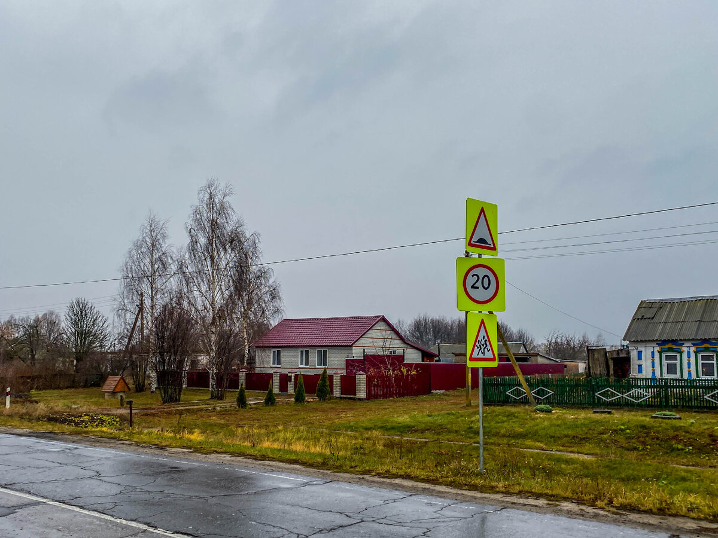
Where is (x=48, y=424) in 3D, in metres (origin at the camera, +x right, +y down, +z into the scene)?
(-10.99, 5.50, 21.36)

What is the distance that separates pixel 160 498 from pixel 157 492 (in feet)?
1.41

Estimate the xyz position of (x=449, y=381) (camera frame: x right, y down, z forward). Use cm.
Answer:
(645, 798, 4291)

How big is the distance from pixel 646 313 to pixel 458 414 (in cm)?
1708

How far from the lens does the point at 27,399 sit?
33.0 metres

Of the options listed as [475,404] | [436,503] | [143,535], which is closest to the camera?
[143,535]

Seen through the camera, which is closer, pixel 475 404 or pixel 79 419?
pixel 79 419

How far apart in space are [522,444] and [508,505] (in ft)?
27.7

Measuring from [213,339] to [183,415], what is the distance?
10763mm

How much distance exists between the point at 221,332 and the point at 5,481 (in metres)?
27.8

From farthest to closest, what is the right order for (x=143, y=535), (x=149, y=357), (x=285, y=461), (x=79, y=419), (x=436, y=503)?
(x=149, y=357), (x=79, y=419), (x=285, y=461), (x=436, y=503), (x=143, y=535)

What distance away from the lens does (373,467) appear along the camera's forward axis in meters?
12.0

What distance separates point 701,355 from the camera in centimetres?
3050

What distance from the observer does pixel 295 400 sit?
3412 centimetres

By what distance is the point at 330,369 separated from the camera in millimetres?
44938

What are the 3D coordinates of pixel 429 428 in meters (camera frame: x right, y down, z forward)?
(2.38, 5.39, 20.39)

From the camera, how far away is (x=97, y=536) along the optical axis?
6.85 m

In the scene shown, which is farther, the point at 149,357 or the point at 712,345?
the point at 149,357

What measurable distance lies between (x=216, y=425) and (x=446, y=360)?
191 ft

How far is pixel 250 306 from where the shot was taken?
51.2m

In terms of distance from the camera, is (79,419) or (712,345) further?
(712,345)

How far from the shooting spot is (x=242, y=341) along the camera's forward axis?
41688 millimetres

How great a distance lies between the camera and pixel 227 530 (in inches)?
281
